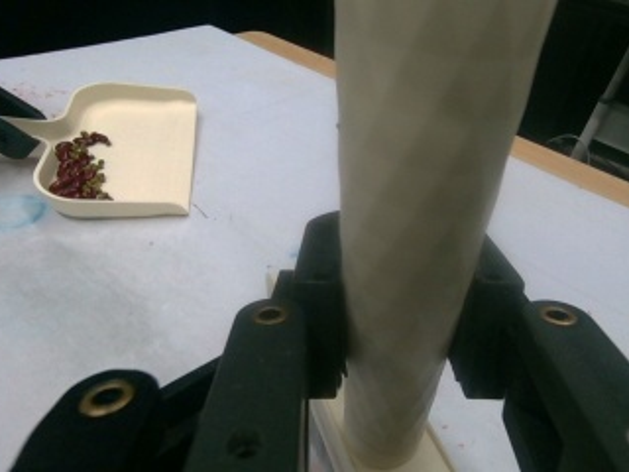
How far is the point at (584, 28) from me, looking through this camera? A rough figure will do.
Maybe 136 cm.
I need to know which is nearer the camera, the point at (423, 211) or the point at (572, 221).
Looks like the point at (423, 211).
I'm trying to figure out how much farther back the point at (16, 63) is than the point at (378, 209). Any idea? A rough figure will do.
The gap is 46 cm.
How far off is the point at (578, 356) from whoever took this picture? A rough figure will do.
Its depth is about 6 cm.
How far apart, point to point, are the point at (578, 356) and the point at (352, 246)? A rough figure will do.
Straight line: 4 cm.
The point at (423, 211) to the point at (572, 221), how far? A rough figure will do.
Roughly 36 cm.
